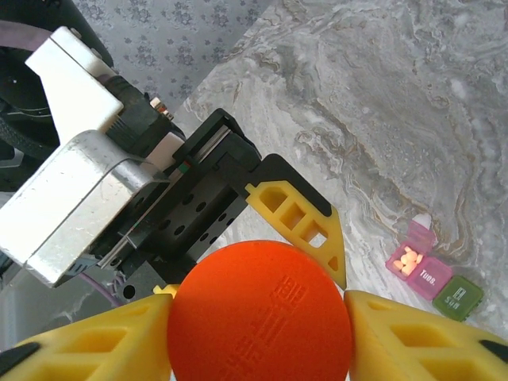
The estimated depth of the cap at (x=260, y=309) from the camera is 7.9 centimetres.
